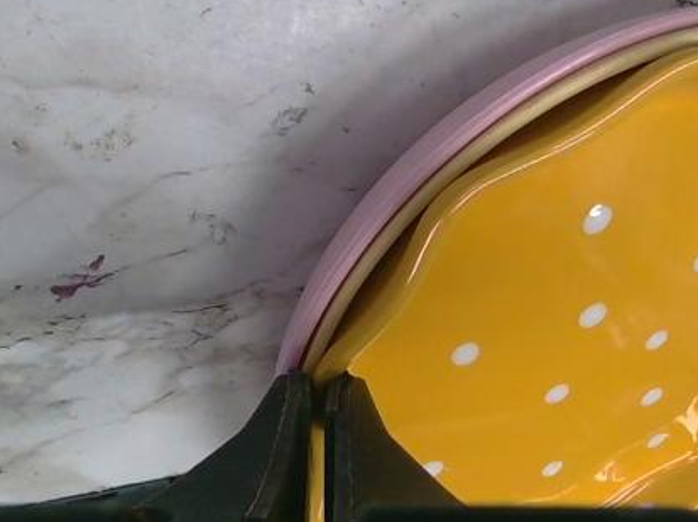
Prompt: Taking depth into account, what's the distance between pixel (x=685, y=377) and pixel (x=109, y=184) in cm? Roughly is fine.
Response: ~19cm

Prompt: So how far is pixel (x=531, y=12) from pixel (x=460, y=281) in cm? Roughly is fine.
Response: ~6cm

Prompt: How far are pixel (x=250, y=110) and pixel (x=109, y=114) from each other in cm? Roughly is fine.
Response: ~3cm

